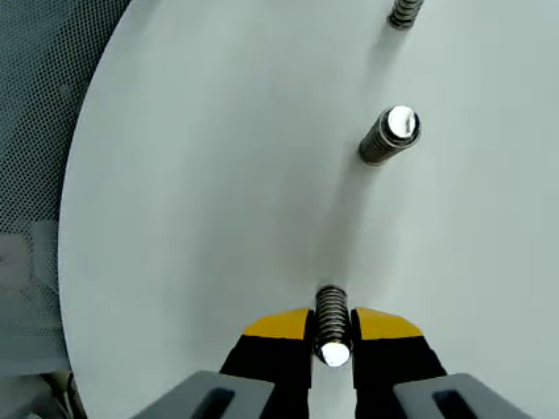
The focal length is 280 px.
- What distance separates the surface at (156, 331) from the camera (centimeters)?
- Approximately 16.8 cm
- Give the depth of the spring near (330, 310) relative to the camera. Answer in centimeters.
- Approximately 11.6 cm
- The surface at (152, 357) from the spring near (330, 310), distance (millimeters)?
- Approximately 147 mm
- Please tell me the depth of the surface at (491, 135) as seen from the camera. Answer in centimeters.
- Approximately 12.7 cm
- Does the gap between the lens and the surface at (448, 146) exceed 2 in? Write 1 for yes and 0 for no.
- 1
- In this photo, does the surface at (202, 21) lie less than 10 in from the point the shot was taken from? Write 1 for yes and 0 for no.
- 1
